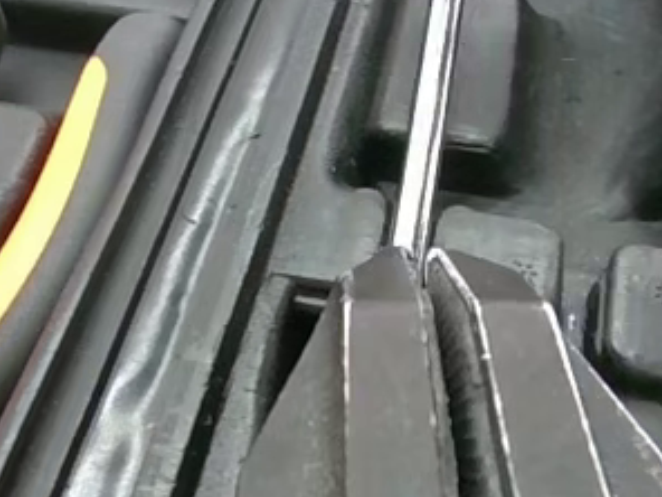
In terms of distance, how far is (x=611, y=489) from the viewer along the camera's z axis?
59mm

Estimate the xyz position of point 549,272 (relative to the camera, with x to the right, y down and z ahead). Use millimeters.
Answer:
(27, 3, 109)

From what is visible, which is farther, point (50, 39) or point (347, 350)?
point (50, 39)

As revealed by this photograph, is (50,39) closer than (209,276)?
No

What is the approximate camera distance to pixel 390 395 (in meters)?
0.065

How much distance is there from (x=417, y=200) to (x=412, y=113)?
0.062 ft

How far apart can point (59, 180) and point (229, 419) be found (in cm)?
4.0

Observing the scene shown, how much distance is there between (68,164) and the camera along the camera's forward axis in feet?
0.373

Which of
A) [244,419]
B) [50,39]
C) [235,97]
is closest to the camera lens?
[244,419]

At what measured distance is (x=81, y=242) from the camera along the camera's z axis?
0.345 feet

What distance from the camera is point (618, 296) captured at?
107 mm

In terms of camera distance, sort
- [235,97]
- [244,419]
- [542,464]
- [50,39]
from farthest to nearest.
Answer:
[50,39], [235,97], [244,419], [542,464]

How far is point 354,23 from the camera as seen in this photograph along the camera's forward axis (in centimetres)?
13.7

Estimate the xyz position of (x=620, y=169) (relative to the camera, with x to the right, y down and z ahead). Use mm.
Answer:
(45, -12, 138)

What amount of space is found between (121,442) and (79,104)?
0.053 m

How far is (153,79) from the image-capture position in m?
0.127

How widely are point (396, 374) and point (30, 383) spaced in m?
0.042

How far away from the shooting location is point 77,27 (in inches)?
6.23

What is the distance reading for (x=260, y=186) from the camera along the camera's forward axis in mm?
112

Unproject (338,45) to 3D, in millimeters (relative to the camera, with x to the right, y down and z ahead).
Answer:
(1, -30, 134)

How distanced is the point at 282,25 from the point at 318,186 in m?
0.030

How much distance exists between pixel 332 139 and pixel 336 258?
0.021 meters

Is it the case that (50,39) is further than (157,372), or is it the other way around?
(50,39)
